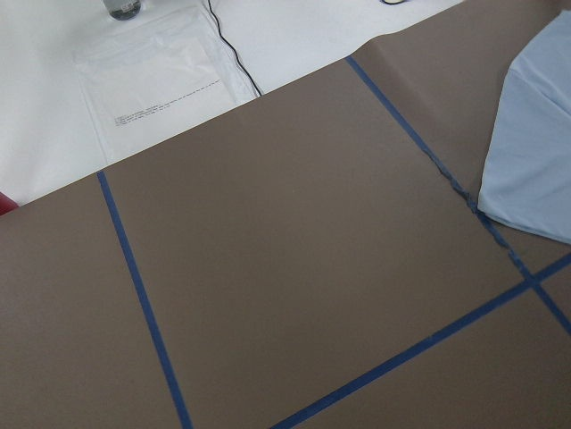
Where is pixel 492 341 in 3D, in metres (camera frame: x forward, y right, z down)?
(0.441, 0.220, 0.133)

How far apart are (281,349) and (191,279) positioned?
0.449 ft

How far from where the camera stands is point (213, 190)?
1.809 feet

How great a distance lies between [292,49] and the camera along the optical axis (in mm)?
796

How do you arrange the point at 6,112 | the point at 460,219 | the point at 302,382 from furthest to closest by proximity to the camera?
the point at 6,112 > the point at 460,219 > the point at 302,382

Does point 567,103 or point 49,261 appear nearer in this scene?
point 49,261

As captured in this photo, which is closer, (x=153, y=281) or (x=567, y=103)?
(x=153, y=281)

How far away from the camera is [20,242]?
1.772 ft

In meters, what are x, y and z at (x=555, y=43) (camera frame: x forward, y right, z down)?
(0.614, 0.401, -0.258)

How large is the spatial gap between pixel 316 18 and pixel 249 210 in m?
0.498

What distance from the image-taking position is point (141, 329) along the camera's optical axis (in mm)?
478

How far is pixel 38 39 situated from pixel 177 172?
56.9cm

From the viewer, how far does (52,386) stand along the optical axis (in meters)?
0.458

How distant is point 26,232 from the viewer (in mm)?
546

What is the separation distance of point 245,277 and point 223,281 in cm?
2.7

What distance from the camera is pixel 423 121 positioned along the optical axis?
1.877 ft

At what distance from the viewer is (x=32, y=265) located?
0.525m

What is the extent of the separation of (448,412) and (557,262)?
21.3 centimetres

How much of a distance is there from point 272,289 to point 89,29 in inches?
28.57

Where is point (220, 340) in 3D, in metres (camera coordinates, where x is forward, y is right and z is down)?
(0.466, -0.073, 0.138)

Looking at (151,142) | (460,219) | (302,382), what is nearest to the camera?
(302,382)

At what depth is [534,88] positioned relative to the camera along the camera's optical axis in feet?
1.907

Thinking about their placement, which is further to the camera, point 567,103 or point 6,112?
point 6,112
